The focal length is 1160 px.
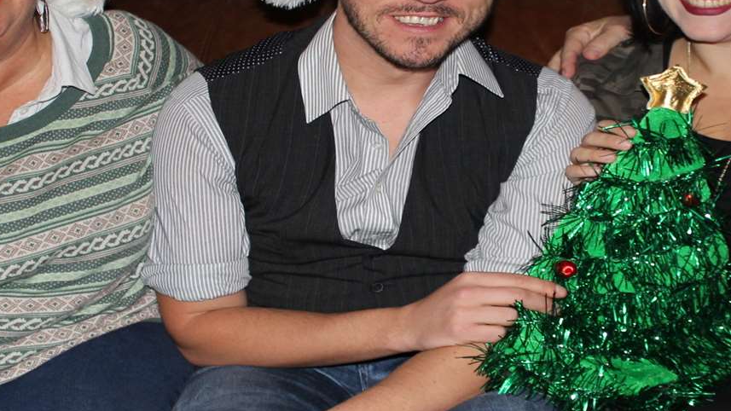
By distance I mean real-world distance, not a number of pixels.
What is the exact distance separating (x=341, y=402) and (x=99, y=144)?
1.80ft

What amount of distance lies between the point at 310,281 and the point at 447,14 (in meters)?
0.47

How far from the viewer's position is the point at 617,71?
6.49ft

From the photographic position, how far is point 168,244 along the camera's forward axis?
178 centimetres

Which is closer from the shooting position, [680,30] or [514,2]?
[680,30]

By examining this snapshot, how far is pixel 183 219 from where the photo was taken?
176cm

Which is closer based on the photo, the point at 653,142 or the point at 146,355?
the point at 653,142

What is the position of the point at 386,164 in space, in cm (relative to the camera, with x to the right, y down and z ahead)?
(3, -6, 181)

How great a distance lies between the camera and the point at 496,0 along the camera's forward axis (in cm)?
254

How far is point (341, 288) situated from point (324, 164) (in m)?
0.20

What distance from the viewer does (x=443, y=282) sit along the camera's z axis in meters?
1.83

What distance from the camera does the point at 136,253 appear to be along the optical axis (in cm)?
189

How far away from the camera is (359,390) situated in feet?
6.02

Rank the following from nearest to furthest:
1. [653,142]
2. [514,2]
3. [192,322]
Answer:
[653,142], [192,322], [514,2]

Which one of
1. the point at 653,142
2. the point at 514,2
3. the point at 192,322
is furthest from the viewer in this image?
the point at 514,2

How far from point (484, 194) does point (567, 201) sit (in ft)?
0.60

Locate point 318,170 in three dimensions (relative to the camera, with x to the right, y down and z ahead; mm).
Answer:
(-69, -54, 1802)

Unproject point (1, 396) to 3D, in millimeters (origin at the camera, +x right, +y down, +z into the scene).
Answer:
(-541, 286, 1839)

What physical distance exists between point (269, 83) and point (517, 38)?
0.82 m

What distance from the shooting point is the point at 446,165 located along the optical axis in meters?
1.81

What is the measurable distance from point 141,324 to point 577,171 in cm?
75

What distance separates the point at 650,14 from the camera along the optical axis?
198cm

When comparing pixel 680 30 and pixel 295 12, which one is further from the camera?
pixel 295 12
